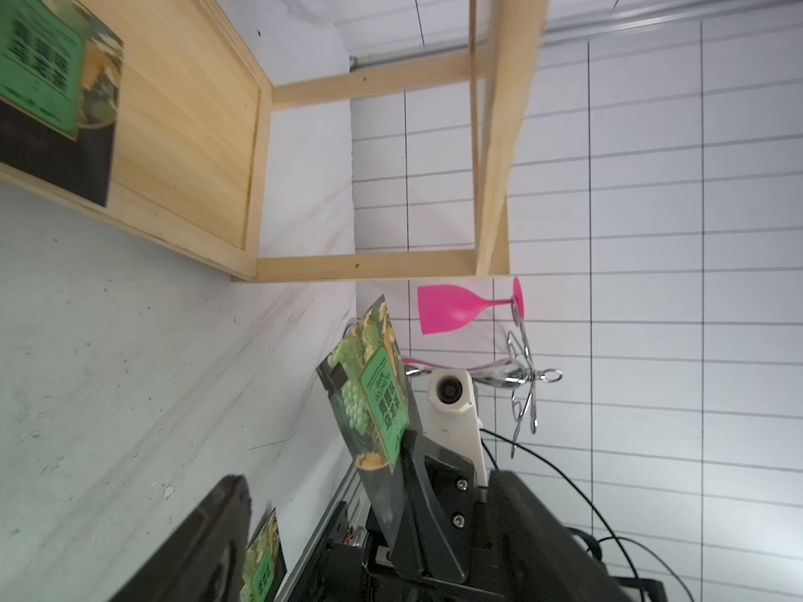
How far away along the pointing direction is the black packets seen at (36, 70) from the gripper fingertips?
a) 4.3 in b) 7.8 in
a
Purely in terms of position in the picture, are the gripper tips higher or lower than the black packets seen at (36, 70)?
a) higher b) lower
b
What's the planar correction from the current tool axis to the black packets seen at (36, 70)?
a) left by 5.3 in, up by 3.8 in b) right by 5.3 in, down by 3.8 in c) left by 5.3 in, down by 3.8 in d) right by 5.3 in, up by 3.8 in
a
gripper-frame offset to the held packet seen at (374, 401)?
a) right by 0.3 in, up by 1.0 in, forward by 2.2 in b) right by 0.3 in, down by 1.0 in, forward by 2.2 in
b
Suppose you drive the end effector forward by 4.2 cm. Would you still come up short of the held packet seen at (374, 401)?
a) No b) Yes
b
